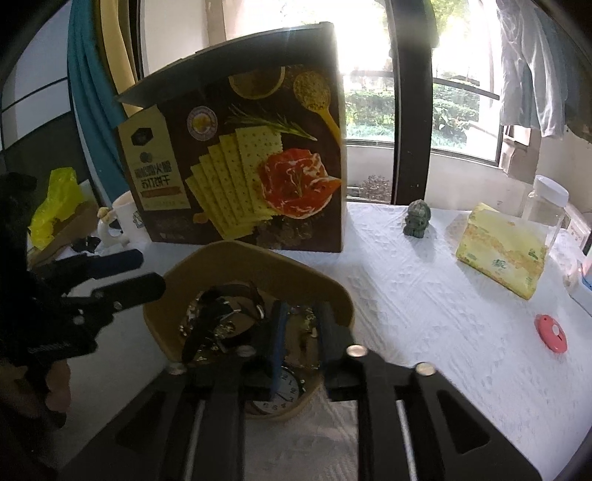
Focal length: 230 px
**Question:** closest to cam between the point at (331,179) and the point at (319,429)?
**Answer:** point at (319,429)

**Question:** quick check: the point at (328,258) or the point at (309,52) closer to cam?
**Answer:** point at (309,52)

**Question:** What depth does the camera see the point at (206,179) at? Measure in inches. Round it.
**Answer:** 10

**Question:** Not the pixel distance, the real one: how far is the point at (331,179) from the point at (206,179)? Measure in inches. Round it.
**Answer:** 6

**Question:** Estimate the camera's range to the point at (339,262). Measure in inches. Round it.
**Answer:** 10

